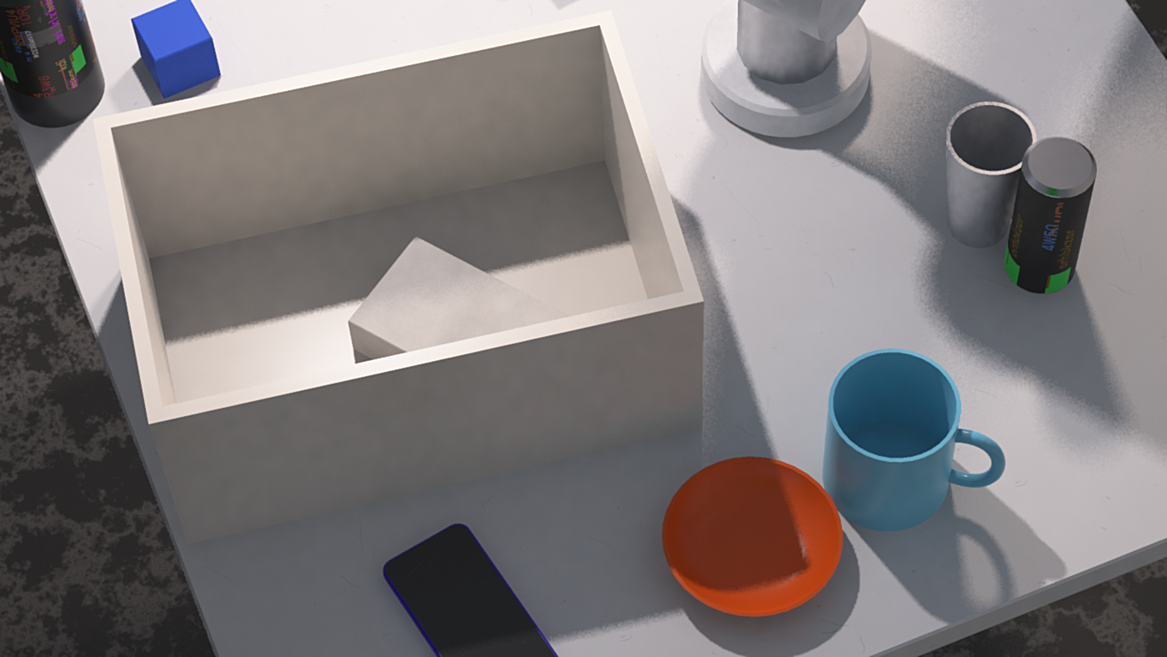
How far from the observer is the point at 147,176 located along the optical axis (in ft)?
6.576

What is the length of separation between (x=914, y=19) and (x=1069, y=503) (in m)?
0.449

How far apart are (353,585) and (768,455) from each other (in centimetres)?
31.3

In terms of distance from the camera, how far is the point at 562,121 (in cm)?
207.0

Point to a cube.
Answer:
[176, 47]

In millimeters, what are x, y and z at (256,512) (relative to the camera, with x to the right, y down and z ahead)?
(-232, 130, 1945)

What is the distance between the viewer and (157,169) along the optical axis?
2.001 metres

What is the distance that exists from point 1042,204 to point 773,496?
28.2 centimetres

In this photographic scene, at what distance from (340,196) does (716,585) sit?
0.425 metres

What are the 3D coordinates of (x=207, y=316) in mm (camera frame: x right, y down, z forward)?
(-282, -9, 2059)

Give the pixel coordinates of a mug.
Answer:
(897, 424)

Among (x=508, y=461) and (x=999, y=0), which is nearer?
(x=508, y=461)

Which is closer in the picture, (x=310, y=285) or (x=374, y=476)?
(x=374, y=476)

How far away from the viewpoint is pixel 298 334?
80.63 inches

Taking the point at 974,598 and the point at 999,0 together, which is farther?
the point at 999,0

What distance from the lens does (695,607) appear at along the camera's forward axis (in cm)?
192.1

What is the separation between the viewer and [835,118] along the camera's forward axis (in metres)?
2.129

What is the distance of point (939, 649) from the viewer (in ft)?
9.510

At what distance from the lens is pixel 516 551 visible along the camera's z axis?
194.8cm
